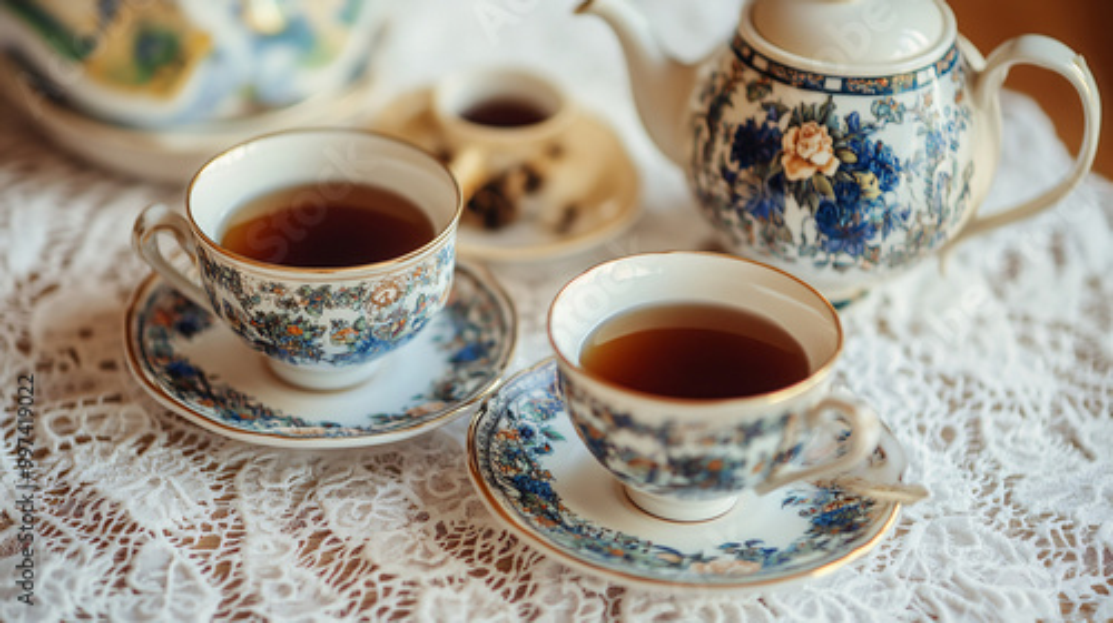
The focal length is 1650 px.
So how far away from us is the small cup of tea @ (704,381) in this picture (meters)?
0.547 meters
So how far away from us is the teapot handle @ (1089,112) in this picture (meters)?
0.616 meters
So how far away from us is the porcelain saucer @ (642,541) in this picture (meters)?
0.542 meters
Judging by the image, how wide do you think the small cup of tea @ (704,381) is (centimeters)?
9.0 centimeters
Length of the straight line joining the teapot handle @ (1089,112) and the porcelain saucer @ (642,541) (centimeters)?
24.0 centimeters
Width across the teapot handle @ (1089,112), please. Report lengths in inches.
1.9 inches
